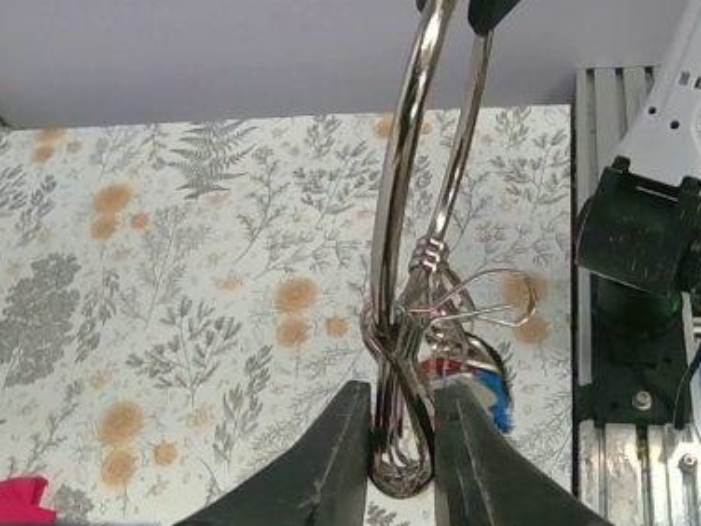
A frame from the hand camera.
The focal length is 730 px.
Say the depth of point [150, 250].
The estimated depth of point [150, 250] from the camera is 73.7 centimetres.

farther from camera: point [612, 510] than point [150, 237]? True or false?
false

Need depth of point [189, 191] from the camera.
In camera coordinates, point [189, 191] has a depth of 78.1 centimetres.

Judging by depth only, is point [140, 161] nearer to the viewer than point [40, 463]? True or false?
false

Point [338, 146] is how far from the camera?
The image puts point [338, 146] at a depth of 77.6 centimetres.

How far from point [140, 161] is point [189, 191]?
Point [189, 191] and point [140, 161] are 8.8 centimetres apart.

